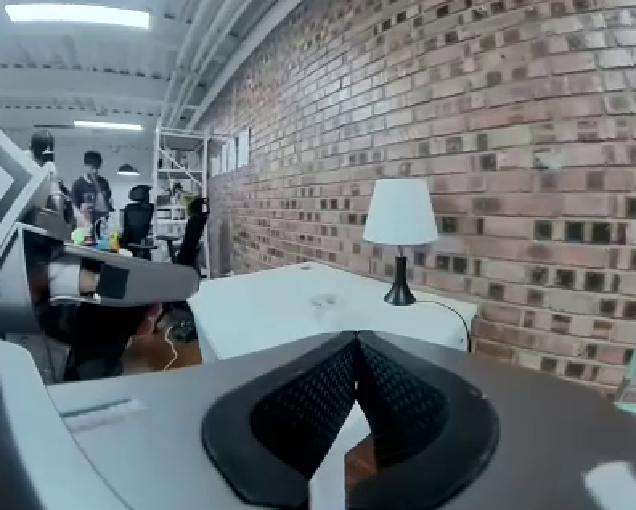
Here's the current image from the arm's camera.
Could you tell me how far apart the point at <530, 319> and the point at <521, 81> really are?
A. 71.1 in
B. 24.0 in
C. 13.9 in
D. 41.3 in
B.
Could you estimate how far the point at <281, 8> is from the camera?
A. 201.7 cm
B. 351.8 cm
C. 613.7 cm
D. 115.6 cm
D.
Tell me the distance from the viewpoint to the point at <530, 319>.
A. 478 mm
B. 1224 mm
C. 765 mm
A.
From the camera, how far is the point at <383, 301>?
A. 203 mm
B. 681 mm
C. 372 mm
B.
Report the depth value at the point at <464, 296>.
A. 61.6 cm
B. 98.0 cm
A.
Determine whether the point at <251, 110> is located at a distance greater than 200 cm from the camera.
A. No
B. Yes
A.
